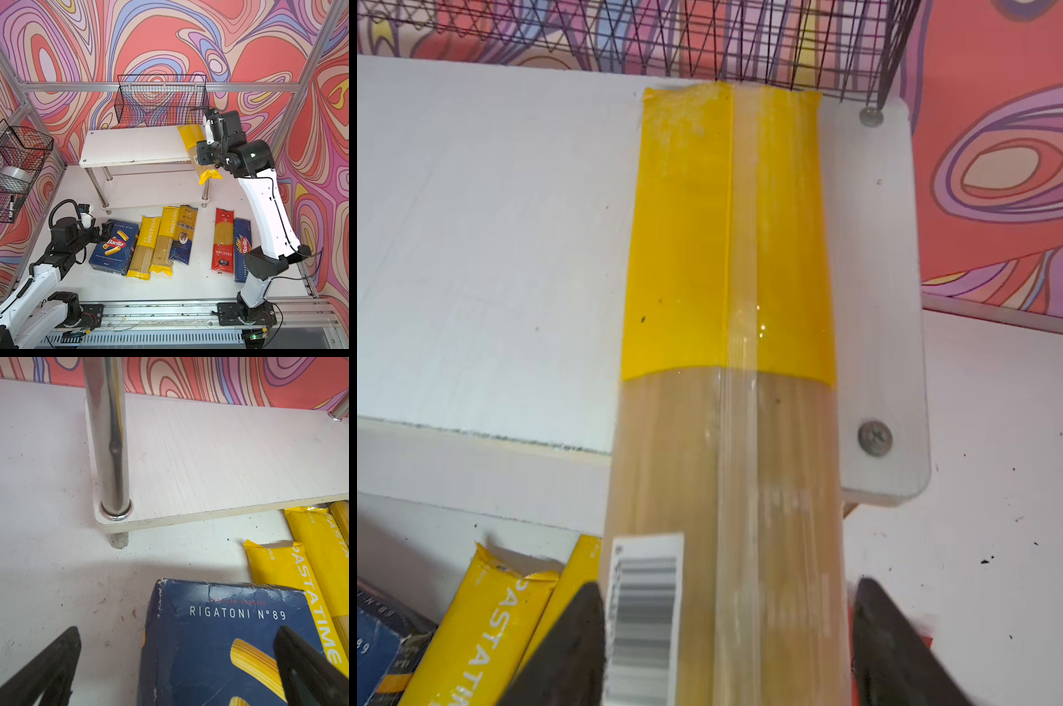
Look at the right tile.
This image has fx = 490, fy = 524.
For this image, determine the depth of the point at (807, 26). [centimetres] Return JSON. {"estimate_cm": 39.6}
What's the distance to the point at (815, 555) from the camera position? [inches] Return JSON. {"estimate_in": 5.6}
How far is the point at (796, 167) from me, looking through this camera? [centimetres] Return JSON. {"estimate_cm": 20.2}
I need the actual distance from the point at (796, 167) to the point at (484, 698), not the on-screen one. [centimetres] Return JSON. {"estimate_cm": 47.8}
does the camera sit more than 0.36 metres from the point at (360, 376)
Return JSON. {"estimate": false}
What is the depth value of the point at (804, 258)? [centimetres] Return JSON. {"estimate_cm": 18.1}
